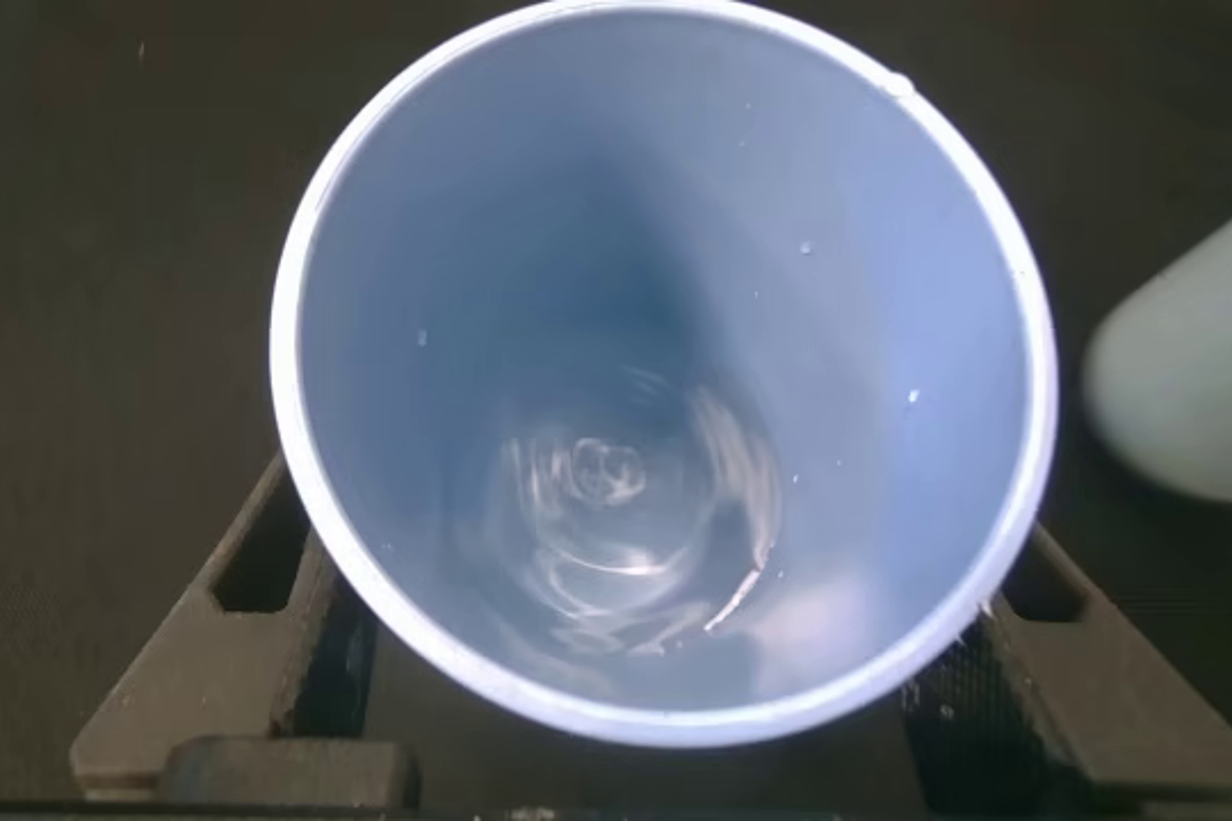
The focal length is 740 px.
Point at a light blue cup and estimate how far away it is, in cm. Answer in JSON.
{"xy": [687, 555], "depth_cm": 15.1}
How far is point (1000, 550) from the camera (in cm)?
7.9
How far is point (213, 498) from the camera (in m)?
0.219
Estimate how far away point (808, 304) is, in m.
0.114
